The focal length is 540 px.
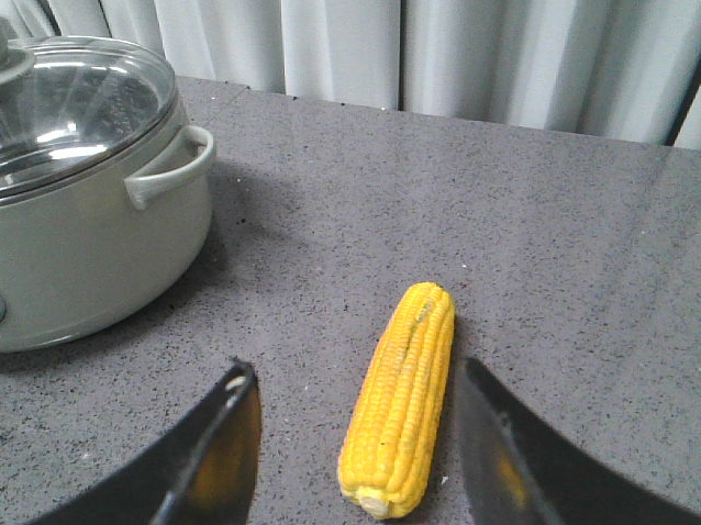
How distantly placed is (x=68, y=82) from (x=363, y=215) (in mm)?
278

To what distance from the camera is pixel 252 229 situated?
19.23 inches

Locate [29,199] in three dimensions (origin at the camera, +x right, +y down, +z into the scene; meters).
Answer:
(-0.179, -0.035, 0.303)

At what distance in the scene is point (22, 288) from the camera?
13.01 inches

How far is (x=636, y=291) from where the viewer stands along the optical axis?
420 mm

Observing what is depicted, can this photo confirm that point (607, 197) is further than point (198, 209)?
Yes

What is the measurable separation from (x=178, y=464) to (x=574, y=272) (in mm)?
414

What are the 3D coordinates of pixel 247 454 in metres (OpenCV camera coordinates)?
(-0.019, 0.036, 0.102)

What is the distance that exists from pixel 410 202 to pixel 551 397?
22.6 centimetres

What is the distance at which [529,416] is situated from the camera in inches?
3.46

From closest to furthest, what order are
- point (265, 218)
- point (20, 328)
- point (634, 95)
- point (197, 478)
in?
1. point (197, 478)
2. point (20, 328)
3. point (265, 218)
4. point (634, 95)

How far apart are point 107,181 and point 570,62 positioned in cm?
48.4

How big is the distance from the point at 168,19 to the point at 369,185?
1.251ft

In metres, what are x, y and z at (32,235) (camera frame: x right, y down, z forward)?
(-0.183, -0.016, 0.314)

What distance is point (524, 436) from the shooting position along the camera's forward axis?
0.266ft

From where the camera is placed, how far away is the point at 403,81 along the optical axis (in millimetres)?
652

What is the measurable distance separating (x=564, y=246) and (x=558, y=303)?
0.069m

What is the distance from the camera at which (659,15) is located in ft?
1.710

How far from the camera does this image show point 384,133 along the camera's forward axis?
1.988 ft

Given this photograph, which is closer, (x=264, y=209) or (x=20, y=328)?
(x=20, y=328)

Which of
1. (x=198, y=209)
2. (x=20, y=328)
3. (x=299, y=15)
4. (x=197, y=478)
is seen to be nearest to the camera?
(x=197, y=478)

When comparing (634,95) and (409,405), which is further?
(634,95)

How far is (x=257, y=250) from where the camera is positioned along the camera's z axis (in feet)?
1.531
